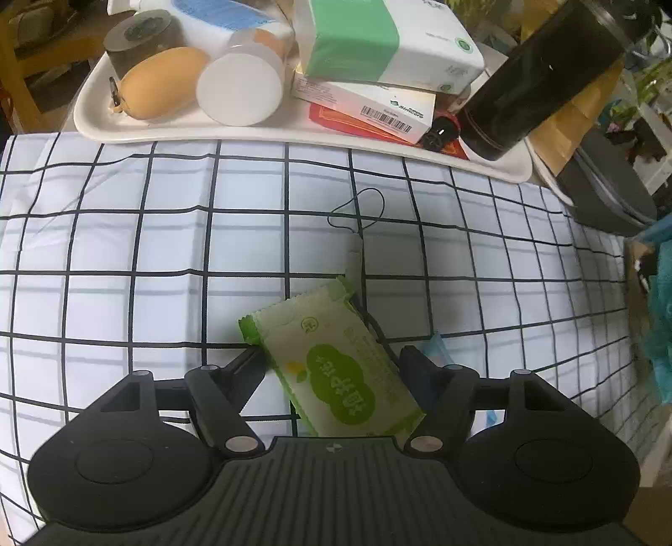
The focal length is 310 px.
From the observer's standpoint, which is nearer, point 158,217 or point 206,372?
point 206,372

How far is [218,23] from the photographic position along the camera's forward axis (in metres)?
0.17

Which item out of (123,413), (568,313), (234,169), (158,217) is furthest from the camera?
(568,313)

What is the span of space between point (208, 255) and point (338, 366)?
9.3 cm

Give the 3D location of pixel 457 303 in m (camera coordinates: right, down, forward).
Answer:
(0.087, 0.016, 0.206)

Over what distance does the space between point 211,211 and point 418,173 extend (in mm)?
156

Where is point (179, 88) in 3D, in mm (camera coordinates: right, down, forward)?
(-98, -122, 153)

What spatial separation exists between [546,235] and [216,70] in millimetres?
320

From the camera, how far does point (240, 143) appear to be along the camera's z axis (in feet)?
0.62

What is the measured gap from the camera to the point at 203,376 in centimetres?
9.0

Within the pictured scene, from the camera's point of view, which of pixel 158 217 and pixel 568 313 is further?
pixel 568 313

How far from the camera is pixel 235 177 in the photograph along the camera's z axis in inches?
7.16

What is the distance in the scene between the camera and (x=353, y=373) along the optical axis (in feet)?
0.49

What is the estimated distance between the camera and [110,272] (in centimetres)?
14.4

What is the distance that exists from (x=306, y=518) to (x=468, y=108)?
31.6 cm

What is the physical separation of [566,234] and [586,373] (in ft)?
0.51

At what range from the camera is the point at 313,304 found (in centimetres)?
16.2

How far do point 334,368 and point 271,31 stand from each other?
9.05 inches

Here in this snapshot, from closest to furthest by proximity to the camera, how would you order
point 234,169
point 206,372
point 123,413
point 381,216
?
point 123,413 < point 206,372 < point 234,169 < point 381,216

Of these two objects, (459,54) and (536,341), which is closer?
(459,54)

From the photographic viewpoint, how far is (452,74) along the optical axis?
18.3 cm

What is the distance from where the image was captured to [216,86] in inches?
5.79

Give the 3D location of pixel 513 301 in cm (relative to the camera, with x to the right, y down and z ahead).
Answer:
(14.8, 1.8, 22.5)
